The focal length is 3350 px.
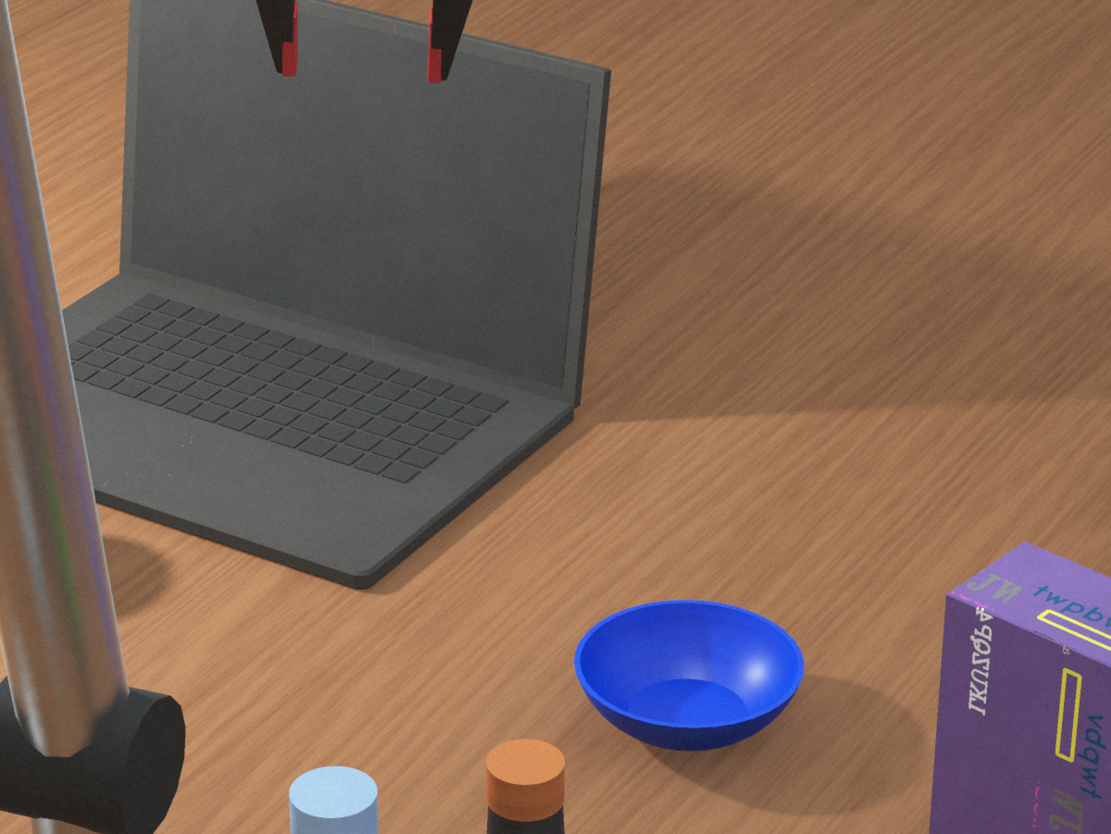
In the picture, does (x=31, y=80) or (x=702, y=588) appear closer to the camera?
(x=702, y=588)

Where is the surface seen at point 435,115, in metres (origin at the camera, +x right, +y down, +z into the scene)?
(-0.070, -0.176, 1.956)

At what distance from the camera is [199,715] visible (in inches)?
67.16

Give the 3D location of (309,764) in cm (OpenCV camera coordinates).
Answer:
(-12.3, 17.3, 166.9)

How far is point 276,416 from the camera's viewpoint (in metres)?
1.950

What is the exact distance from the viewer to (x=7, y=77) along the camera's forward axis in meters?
1.237

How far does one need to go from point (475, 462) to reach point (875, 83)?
0.626 m

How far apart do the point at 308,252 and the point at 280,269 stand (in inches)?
1.01

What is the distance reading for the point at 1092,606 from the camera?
1407 millimetres

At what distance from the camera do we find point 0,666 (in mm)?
1744

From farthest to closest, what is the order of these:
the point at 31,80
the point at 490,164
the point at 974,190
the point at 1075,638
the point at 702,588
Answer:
the point at 31,80
the point at 974,190
the point at 490,164
the point at 702,588
the point at 1075,638

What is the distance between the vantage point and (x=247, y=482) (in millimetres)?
1886

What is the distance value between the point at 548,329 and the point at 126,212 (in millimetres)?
309

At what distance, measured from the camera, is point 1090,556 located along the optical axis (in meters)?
1.843

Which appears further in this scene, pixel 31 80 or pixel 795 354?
pixel 31 80

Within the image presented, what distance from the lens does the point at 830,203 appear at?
87.81 inches

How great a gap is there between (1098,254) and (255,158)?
1.811 feet
